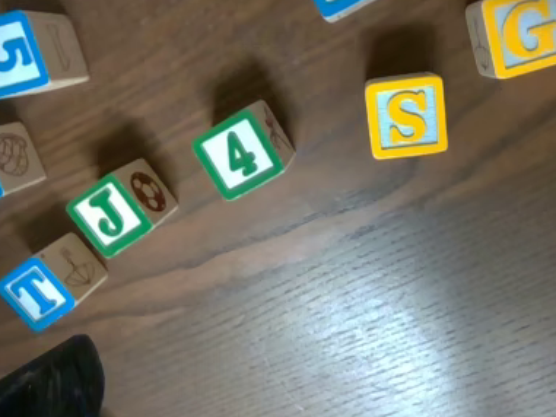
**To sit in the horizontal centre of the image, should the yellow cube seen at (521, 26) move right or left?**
left

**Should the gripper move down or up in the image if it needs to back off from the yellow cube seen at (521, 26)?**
down

